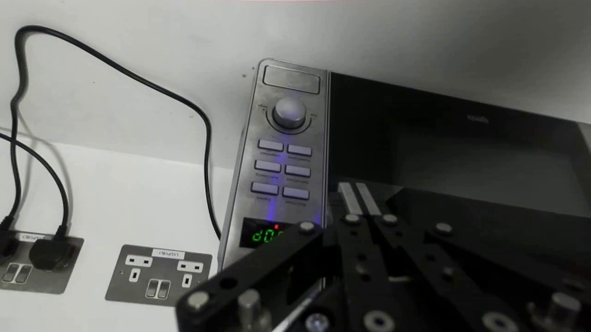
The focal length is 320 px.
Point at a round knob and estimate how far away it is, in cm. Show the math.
Pixel: (289, 112)
Opposite edges: (272, 109), (305, 118)
Size in the image = √((305 − 272)² + (118 − 109)²) = 34 px
Real size ≈ 3.2 cm
Distance = focal length × real size ÷ size in the image = 320 × 3.2 ÷ 34 = 30.1 cm
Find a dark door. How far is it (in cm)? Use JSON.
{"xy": [438, 151], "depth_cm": 32.7}
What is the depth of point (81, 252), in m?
0.50
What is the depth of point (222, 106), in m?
0.44
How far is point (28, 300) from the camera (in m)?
0.46
